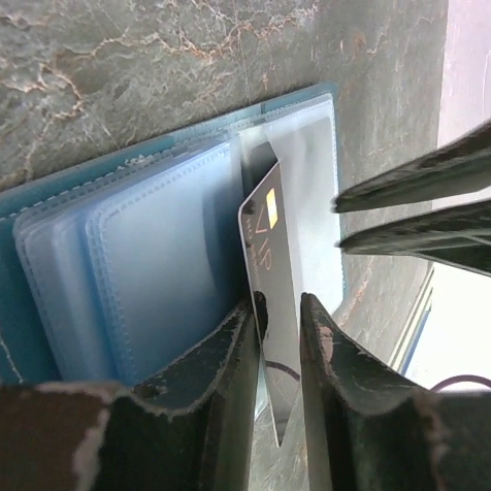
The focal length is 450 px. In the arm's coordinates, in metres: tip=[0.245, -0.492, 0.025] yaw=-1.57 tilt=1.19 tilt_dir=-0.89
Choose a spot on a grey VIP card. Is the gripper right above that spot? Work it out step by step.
Grey VIP card: pixel (261, 214)
Going straight down, the gripper lands at: (276, 304)
Offset right in the image: about -0.010 m
Offset up in the image: about 0.032 m
Image right, in the arm's axes = (cos(yaw), sin(yaw)) = (cos(-1.57), sin(-1.57)) = (0.001, -1.000)
Image up, in the arm's axes = (-sin(yaw), cos(yaw)) = (1.000, 0.001)
Move = offset right * image right + offset up * image up = -0.010 * (0.001, -1.000) + 0.032 * (1.000, 0.001) = (0.032, 0.010) m
New position = tip + move = (0.245, -0.492) + (0.032, 0.010) = (0.277, -0.482) m
Distance to move = sqrt(0.032^2 + 0.010^2) = 0.034 m
Lined up (within 0.02 m)? 0.034 >= 0.02, so no
